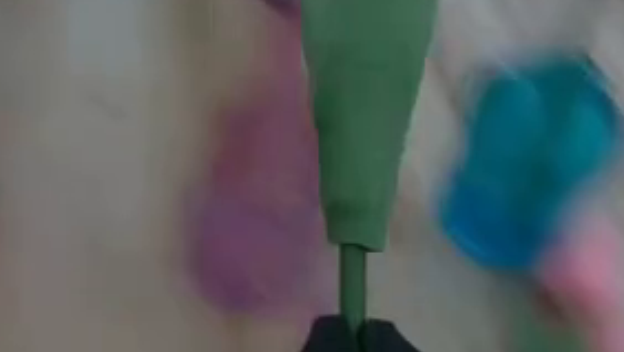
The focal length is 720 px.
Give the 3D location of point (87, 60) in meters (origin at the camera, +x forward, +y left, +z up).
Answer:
(0.412, 0.129, 0.065)

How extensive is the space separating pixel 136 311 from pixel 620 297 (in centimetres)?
23.0

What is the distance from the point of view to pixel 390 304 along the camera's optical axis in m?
0.32

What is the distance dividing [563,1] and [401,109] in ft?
1.59

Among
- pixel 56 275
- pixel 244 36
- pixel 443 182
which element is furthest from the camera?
pixel 244 36

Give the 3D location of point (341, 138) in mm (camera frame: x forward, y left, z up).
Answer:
(114, -5, 6)

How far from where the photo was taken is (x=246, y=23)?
1.522 feet

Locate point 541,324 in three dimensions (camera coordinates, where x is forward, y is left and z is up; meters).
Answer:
(0.329, -0.105, -0.069)

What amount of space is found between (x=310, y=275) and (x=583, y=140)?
0.410 feet

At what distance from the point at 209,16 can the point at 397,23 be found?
1.194 ft

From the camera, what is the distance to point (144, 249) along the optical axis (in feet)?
1.06

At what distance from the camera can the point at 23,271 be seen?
304 mm

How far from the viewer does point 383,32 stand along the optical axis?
0.381 feet

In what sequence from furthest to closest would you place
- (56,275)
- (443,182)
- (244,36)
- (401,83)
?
(244,36) > (443,182) > (56,275) > (401,83)

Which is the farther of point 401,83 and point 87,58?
point 87,58

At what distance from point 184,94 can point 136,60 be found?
0.130 feet

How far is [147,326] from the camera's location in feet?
0.97

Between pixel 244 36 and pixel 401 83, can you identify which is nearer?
pixel 401 83

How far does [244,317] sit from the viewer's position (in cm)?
30.6

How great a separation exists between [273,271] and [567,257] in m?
0.16

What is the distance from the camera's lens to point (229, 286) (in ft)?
0.98

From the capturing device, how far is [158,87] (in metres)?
0.41
